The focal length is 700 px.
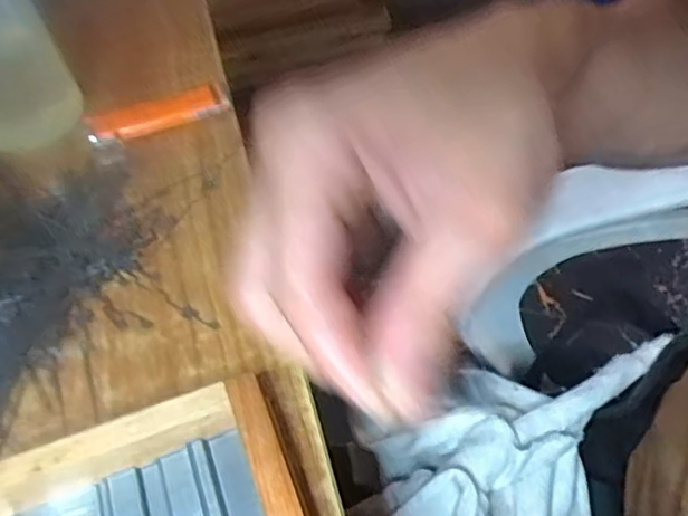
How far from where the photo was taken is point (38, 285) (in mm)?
328

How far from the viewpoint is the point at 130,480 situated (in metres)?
0.259

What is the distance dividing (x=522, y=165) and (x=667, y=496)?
259mm

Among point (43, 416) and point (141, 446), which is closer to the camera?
point (141, 446)

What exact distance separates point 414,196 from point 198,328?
0.151 m

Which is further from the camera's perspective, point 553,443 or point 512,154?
point 553,443

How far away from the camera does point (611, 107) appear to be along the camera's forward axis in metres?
0.282

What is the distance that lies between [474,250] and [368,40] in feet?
5.182

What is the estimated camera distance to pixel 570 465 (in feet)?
1.316

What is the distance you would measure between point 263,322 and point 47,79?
305 mm

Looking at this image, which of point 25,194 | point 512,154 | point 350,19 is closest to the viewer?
point 512,154

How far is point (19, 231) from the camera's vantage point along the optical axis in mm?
349

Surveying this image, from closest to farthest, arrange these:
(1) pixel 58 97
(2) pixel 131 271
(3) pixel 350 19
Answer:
(2) pixel 131 271
(1) pixel 58 97
(3) pixel 350 19

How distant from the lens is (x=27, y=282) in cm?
33.0

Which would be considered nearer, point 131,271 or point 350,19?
point 131,271

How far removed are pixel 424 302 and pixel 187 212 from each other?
20.2 cm

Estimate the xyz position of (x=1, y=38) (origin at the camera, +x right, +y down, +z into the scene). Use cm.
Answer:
(-19.3, -12.4, 39.2)

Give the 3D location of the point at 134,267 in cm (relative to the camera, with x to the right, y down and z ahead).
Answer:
(-10.1, 0.5, 33.7)

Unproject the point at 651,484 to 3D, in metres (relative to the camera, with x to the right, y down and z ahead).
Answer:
(0.170, 0.125, 0.384)

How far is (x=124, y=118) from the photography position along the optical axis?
15.60 inches

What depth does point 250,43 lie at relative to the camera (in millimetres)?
1579

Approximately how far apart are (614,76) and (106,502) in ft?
0.831

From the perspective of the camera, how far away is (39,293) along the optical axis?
32.5 cm
